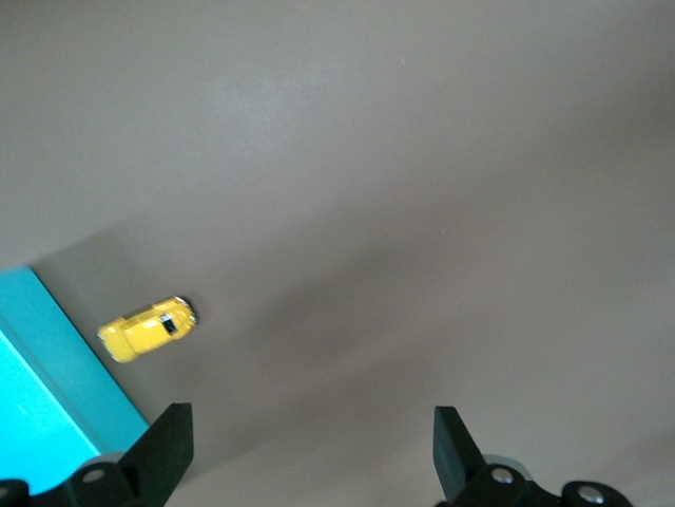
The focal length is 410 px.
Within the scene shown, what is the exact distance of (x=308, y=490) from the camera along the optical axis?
57.2cm

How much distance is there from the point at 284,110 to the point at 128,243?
234 mm

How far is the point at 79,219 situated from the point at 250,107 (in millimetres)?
229

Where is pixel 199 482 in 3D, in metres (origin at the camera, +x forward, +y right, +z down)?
(0.552, -0.192, 0.305)

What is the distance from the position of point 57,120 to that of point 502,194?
508 mm

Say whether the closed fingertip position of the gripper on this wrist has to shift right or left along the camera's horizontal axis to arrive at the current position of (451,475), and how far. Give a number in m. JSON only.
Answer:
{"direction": "right", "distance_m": 0.044}

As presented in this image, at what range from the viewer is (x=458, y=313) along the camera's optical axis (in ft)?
1.740

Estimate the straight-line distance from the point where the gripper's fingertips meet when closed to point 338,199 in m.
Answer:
0.342

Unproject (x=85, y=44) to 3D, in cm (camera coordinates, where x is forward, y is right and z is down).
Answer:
(41.5, -26.1, -21.8)

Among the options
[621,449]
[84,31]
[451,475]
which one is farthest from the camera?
[621,449]

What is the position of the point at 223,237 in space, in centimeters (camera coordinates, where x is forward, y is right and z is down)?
(47.7, -13.7, -2.4)

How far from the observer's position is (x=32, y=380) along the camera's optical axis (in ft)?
1.605

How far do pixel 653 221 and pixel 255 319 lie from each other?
1.734 feet

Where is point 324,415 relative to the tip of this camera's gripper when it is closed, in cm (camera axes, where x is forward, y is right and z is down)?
(38.2, -1.2, 14.8)

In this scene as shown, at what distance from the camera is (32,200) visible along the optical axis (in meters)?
0.445

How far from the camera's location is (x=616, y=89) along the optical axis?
48.3 cm

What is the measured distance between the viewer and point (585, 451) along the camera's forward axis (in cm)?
60.8

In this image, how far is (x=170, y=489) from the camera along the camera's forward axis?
12.9 centimetres

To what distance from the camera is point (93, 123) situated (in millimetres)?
433

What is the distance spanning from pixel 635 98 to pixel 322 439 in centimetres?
58.5

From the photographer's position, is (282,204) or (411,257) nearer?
(282,204)

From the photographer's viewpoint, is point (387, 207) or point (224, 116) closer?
point (224, 116)

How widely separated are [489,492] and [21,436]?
0.616 meters

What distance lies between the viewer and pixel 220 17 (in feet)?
1.385

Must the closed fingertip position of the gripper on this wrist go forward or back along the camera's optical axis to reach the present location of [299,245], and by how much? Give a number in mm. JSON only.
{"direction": "forward", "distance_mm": 324}

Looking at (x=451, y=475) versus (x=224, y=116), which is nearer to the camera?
(x=451, y=475)

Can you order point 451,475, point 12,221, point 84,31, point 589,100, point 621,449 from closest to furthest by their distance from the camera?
1. point 451,475
2. point 84,31
3. point 12,221
4. point 589,100
5. point 621,449
